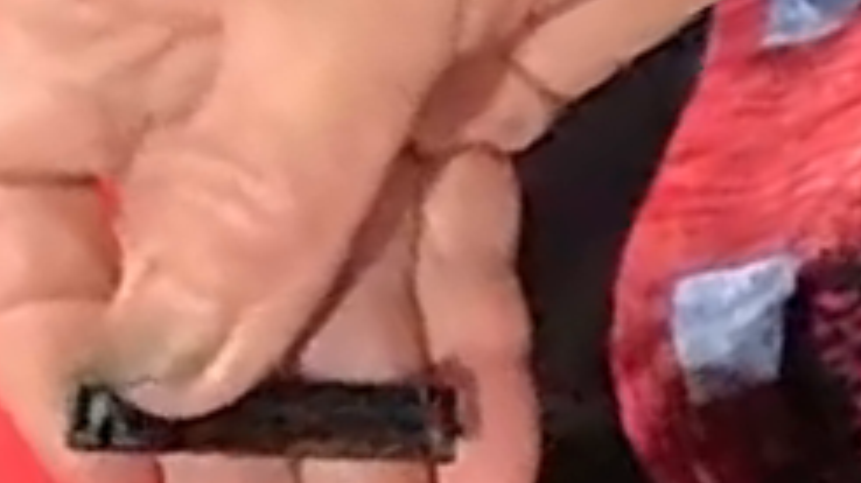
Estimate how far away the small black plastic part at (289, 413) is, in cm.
25.7
